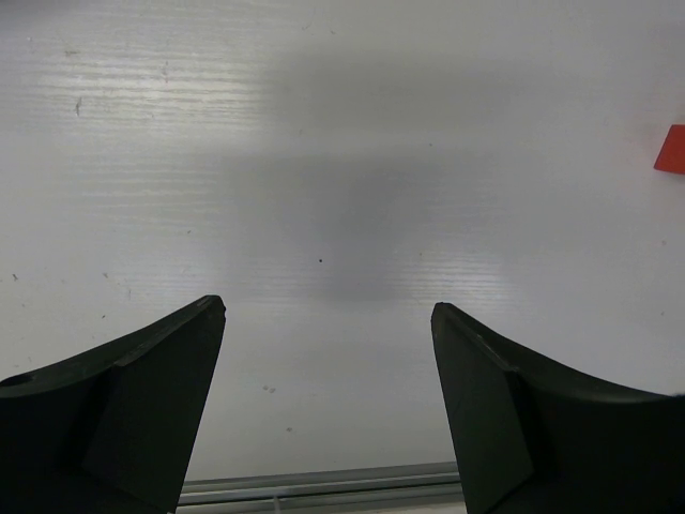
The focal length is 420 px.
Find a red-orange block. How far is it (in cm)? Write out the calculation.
Position in the image: (671, 157)
Opposite edges: (670, 129), (670, 171)
Size in pixels = 171 − 129 = 42 px
Actual size ≈ 2.8 cm
Distance = focal length × actual size ÷ size in pixels = 420 × 2.8 ÷ 42 = 28.0 cm
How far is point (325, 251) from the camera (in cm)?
27.0
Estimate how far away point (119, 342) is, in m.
0.10
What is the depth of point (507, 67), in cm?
24.5
